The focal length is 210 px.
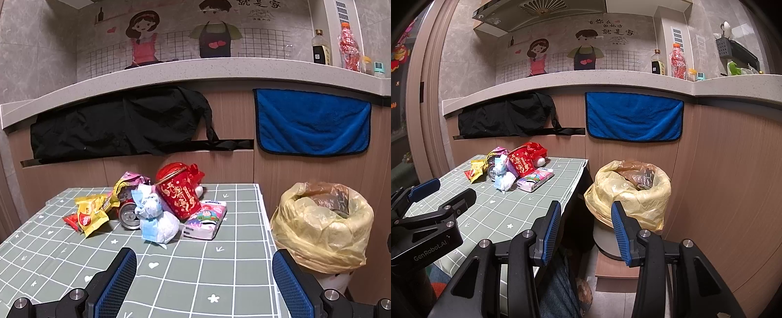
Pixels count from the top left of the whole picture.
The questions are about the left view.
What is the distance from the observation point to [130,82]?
517 millimetres

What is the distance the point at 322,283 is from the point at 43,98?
37.11 inches

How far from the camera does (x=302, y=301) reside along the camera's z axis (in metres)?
0.06

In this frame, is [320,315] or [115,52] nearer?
[320,315]

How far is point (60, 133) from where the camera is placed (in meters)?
0.59

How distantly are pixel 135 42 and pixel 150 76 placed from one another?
0.73m

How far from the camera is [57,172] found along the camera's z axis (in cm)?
64.8

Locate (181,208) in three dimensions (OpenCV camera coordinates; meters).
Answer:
(-0.026, 0.090, 0.383)

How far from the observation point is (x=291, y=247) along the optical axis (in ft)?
1.24

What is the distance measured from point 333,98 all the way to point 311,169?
209mm

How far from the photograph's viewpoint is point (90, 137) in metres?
0.58

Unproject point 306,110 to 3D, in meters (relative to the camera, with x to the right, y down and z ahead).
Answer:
(0.280, -0.136, 0.488)

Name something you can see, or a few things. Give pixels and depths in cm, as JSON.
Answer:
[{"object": "crumpled blue-white face mask", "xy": [156, 221], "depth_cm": 33.8}, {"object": "red paper cup", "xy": [176, 191], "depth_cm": 37.9}, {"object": "crushed silver can", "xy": [129, 215], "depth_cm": 38.0}, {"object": "pink tissue pack", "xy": [204, 222], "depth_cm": 34.9}, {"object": "yellow snack wrapper", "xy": [91, 214], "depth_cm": 38.2}, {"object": "counter", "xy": [188, 291], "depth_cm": 23.5}]

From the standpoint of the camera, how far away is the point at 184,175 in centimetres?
39.2

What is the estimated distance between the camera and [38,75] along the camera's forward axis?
31.36 inches

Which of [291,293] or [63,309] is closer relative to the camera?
[63,309]

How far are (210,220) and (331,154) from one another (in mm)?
397

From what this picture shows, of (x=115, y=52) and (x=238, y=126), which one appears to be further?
(x=115, y=52)
